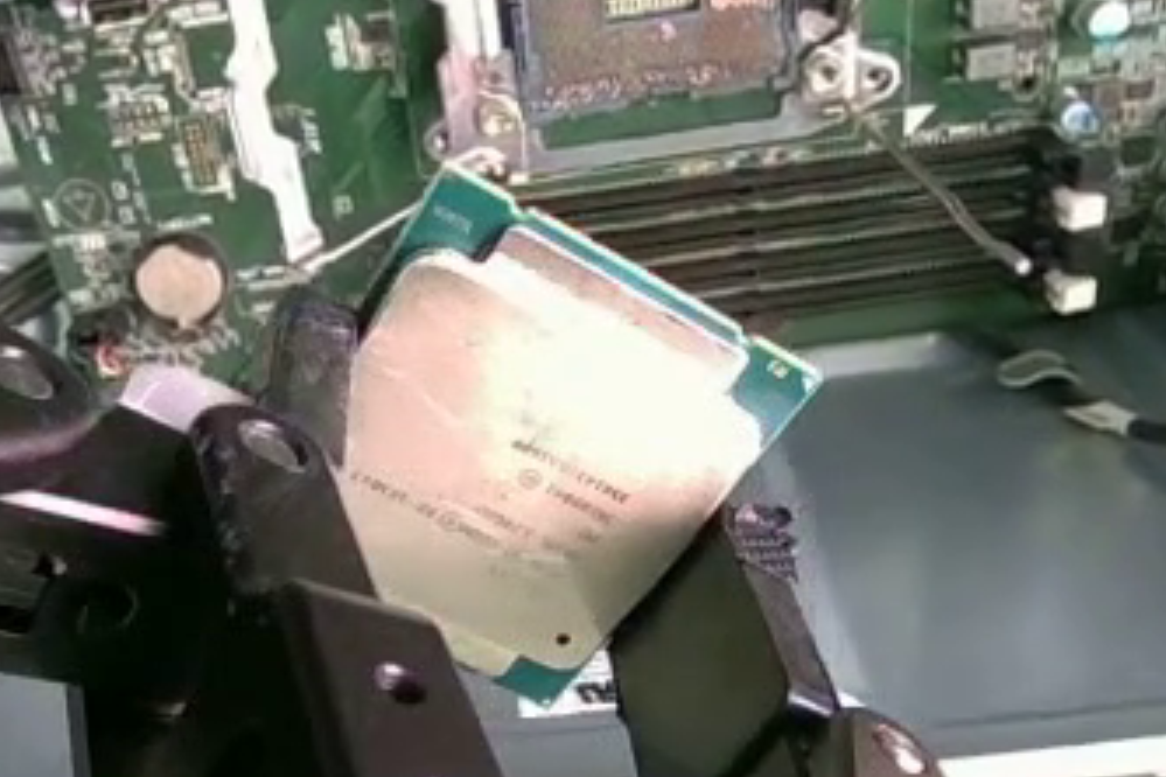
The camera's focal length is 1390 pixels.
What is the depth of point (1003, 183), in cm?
30.6
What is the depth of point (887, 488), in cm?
29.3
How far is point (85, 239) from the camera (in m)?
0.323
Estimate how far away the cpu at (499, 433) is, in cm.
15.4
